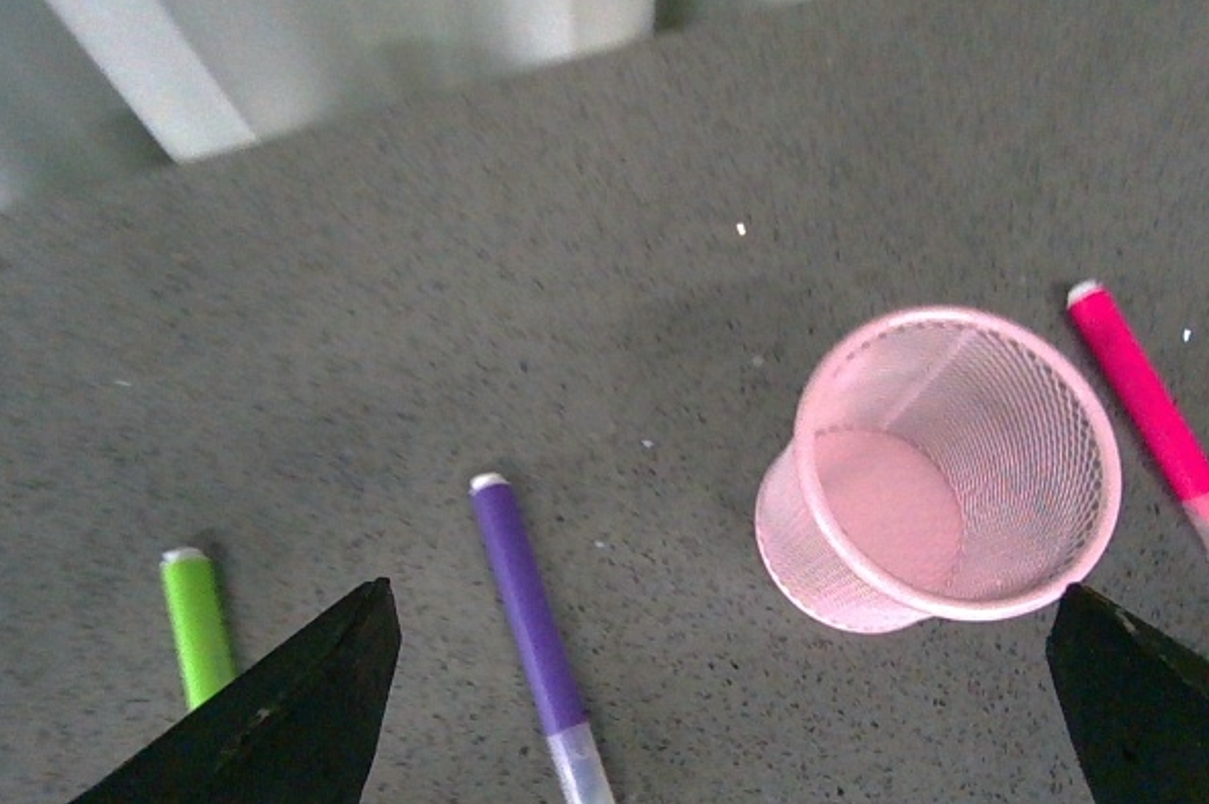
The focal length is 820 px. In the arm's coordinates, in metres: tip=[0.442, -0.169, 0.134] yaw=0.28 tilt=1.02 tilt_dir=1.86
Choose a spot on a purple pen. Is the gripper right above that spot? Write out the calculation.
Purple pen: pixel (562, 713)
Spot straight below the gripper: (659, 787)
Offset right in the picture ≈ -0.034 m
Offset up in the picture ≈ 0.022 m
Picture right, in the arm's axes = (cos(yaw), sin(yaw)) = (cos(0.28), sin(0.28)) = (0.961, 0.276)
Picture up, in the arm's axes = (-sin(yaw), cos(yaw)) = (-0.276, 0.961)
Move = offset right × picture right + offset up × picture up = -0.034 × (0.961, 0.276) + 0.022 × (-0.276, 0.961) = (-0.039, 0.012) m
Goal = tip + move = (0.442, -0.169) + (-0.039, 0.012) = (0.403, -0.157) m
Distance to move = √((-0.039)² + 0.012²) = 0.041 m
Lined up (within 0.02 m)? 0.041 ≥ 0.02, so no
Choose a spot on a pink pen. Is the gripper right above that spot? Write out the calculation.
Pink pen: pixel (1193, 478)
Spot straight below the gripper: (659, 787)
Offset right in the picture ≈ 0.210 m
Offset up in the picture ≈ 0.113 m
Picture right, in the arm's axes = (cos(yaw), sin(yaw)) = (cos(0.28), sin(0.28)) = (0.961, 0.276)
Picture up, in the arm's axes = (-sin(yaw), cos(yaw)) = (-0.276, 0.961)
Move = offset right × picture right + offset up × picture up = 0.210 × (0.961, 0.276) + 0.113 × (-0.276, 0.961) = (0.171, 0.167) m
Goal = tip + move = (0.442, -0.169) + (0.171, 0.167) = (0.613, -0.002) m
Distance to move = √(0.171² + 0.167²) = 0.239 m
Lined up (within 0.02 m)? 0.239 ≥ 0.02, so no
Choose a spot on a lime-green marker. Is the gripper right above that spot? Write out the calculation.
Lime-green marker: pixel (184, 570)
Spot straight below the gripper: (659, 787)
Offset right in the picture ≈ -0.174 m
Offset up in the picture ≈ 0.068 m
Picture right, in the arm's axes = (cos(yaw), sin(yaw)) = (cos(0.28), sin(0.28)) = (0.961, 0.276)
Picture up, in the arm's axes = (-sin(yaw), cos(yaw)) = (-0.276, 0.961)
Move = offset right × picture right + offset up × picture up = -0.174 × (0.961, 0.276) + 0.068 × (-0.276, 0.961) = (-0.186, 0.017) m
Goal = tip + move = (0.442, -0.169) + (-0.186, 0.017) = (0.256, -0.152) m
Distance to move = √((-0.186)² + 0.017²) = 0.187 m
Lined up (within 0.02 m)? 0.187 ≥ 0.02, so no
